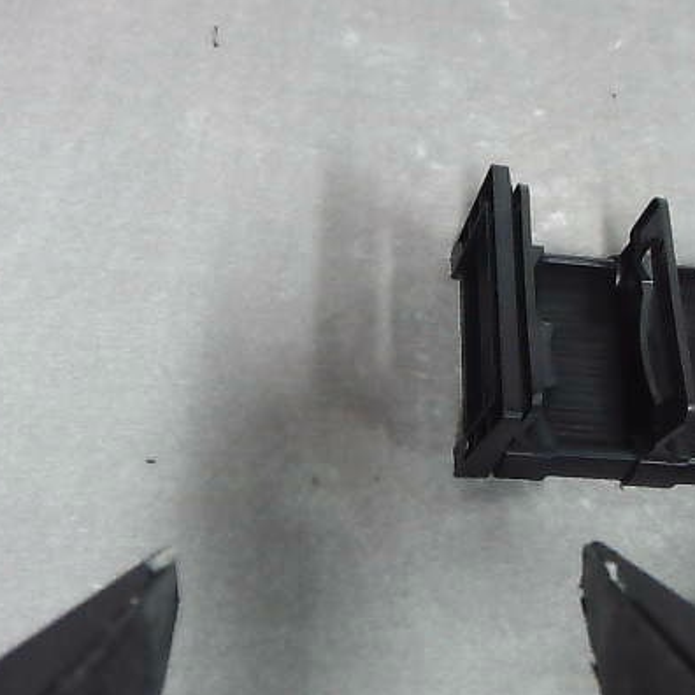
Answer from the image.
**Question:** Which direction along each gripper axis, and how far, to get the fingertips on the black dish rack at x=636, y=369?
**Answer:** 12.4 cm right / 6.1 cm down / 26.3 cm forward

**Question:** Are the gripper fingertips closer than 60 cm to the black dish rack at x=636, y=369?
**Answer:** Yes

